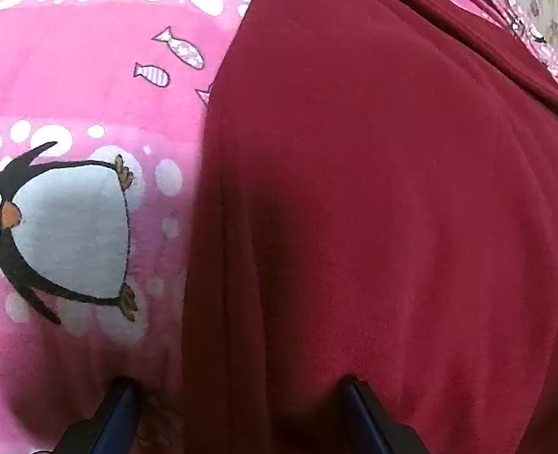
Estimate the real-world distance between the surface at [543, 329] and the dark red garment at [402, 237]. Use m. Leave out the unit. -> 0.097
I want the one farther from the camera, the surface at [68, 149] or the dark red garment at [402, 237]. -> dark red garment at [402, 237]
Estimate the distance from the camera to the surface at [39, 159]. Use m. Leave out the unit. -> 0.099
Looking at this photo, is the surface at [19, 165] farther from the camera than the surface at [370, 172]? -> no
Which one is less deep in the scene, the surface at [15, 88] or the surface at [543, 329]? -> surface at [15, 88]
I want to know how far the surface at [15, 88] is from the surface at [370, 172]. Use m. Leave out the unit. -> 0.130
